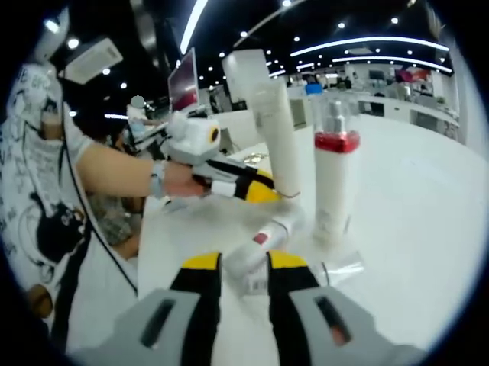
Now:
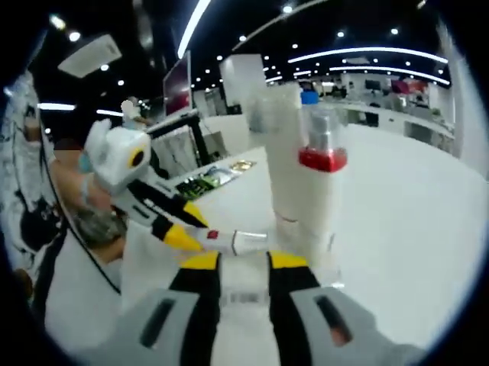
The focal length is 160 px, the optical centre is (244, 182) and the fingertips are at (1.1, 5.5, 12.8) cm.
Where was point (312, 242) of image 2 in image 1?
[330, 224]
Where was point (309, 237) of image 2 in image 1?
[327, 220]
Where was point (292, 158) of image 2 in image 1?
[307, 144]
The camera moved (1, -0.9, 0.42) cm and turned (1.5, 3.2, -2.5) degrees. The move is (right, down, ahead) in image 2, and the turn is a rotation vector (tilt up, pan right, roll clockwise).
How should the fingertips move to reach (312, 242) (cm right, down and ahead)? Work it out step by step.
In image 1: (330, 224)
Lens distortion: too large to triangulate
Depth ~ 14.9 cm
Right of the camera ~ 7.1 cm
Down from the camera ~ 6.3 cm
From the fingertips = (right, down, depth) - fingertips = (7.1, 6.3, 14.9) - (1.1, 5.5, 12.8) = (6.0, 0.8, 2.1) cm
Would the fingertips close on that exact spot? no
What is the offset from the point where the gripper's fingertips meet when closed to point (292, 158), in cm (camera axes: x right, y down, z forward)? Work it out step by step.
In image 1: (307, 144)
Lens distortion: small
With the camera's turn undone = (307, 144) rotated by (-1.5, -3.2, 2.5) degrees = (298, 152)
Parallax in x = 298 - 292 = 6 px, too small to triangulate
Depth ~ 15.1 cm
Right of the camera ~ 4.7 cm
Down from the camera ~ -2.3 cm
From the fingertips = (right, down, depth) - fingertips = (4.7, -2.3, 15.1) - (1.1, 5.5, 12.8) = (3.6, -7.8, 2.3) cm
Would the fingertips close on that exact spot? no
